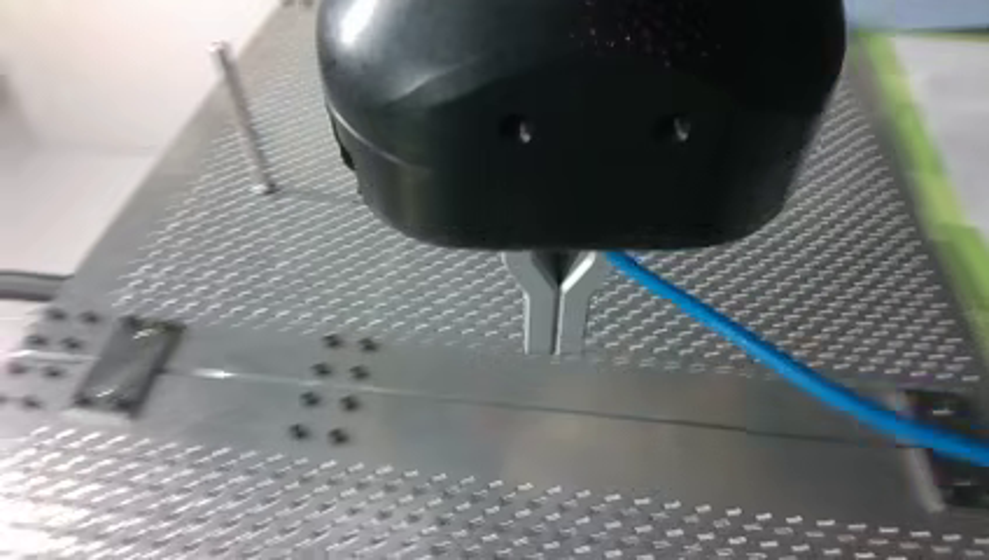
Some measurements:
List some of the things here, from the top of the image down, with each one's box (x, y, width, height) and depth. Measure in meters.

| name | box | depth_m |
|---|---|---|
| metal rod | [210, 42, 68, 152] | 0.618 |
| black cable | [0, 271, 70, 32] | 0.669 |
| black metal bracket | [75, 317, 109, 98] | 0.552 |
| black metal bracket | [905, 390, 84, 123] | 0.486 |

